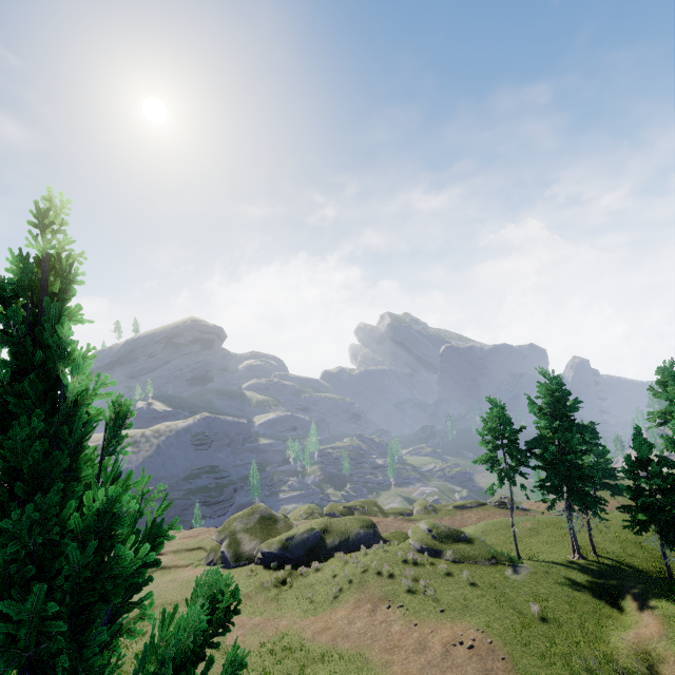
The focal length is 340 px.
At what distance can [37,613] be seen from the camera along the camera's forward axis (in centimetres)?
202

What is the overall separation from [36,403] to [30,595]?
51.4 inches

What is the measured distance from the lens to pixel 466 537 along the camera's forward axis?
27078mm

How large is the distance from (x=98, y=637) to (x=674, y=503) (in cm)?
2856

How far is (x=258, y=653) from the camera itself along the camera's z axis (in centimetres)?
2073

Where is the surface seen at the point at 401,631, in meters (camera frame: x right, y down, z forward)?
(3.80, 17.47, 20.08)

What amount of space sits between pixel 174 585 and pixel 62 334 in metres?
42.5

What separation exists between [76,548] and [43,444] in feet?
2.42

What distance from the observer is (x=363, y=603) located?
77.1 feet

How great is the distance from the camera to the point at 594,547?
81.9ft

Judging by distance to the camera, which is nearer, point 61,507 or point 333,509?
point 61,507

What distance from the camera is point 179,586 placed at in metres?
33.4

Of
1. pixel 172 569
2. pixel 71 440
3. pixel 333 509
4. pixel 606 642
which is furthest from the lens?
pixel 333 509

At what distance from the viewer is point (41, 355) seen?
8.66 ft

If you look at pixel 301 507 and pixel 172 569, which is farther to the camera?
pixel 301 507

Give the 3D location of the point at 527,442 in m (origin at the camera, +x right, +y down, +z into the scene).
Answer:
(14.66, 8.08, 25.98)

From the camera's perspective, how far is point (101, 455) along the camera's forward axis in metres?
2.97

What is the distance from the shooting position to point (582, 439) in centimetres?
2430

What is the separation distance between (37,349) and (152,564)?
2098 mm

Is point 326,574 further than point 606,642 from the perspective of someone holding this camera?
Yes

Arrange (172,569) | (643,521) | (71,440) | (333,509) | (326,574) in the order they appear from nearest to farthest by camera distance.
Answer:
(71,440), (643,521), (326,574), (172,569), (333,509)

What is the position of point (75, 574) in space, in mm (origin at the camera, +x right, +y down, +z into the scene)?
(-1690, 1526, 2176)

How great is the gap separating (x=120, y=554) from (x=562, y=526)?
40.5 m
